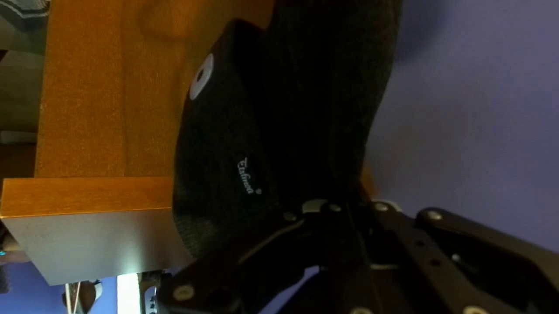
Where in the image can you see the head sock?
[227,152]

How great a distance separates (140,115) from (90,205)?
0.338ft

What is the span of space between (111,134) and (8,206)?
9.7 cm

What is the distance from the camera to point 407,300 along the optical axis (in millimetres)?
83

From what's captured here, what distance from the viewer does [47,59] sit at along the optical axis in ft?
1.008

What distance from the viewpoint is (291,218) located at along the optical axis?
0.392 feet

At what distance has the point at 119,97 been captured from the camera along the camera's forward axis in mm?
326

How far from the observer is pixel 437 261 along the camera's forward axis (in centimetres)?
9.0

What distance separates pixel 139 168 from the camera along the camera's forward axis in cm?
30.2

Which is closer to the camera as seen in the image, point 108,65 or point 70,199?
point 70,199

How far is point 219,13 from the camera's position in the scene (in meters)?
0.419

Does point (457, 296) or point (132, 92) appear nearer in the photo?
point (457, 296)

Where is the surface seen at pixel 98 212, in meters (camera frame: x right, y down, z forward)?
(-0.154, 0.046, 0.269)

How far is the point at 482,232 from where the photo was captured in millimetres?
109

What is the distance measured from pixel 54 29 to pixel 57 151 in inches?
5.47

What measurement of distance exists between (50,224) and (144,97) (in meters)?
0.146

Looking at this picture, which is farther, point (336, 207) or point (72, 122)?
point (72, 122)

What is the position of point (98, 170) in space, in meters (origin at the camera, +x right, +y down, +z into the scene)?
(-0.163, 0.011, 0.284)
